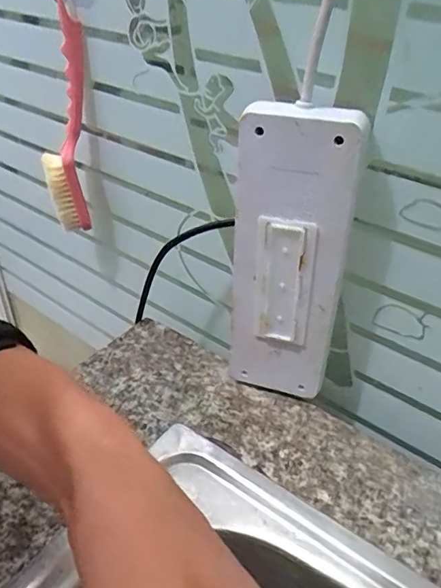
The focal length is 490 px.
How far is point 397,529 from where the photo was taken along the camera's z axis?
1.041 feet

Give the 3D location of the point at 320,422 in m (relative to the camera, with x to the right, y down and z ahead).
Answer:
(0.079, 0.101, 0.385)

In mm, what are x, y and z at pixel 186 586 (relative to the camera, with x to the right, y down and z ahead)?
(-12, 101, 170)

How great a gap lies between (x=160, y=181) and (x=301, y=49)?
18.3 centimetres

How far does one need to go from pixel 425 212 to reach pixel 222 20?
0.614 ft

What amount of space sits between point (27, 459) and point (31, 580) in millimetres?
116

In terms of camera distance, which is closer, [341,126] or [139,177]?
[341,126]

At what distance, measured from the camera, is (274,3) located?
31.0 cm

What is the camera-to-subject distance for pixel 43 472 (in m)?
0.214

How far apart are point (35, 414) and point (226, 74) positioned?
0.851ft

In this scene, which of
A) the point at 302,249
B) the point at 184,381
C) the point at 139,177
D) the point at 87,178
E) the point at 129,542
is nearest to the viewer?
the point at 129,542

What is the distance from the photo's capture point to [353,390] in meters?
0.416

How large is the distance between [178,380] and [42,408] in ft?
0.658

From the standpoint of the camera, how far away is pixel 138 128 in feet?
1.414

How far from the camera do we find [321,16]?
0.884 feet

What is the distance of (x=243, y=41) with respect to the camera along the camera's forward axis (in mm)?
331

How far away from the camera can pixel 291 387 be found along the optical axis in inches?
15.47

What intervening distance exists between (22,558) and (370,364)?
27.6cm

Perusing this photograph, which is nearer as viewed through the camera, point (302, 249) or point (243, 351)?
point (302, 249)

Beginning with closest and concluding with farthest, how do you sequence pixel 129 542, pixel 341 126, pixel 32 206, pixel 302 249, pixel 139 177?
pixel 129 542
pixel 341 126
pixel 302 249
pixel 139 177
pixel 32 206

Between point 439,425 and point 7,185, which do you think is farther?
point 7,185

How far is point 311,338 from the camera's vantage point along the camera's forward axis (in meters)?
0.363

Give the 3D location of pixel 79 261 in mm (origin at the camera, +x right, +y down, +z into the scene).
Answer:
(-170, -40, 596)
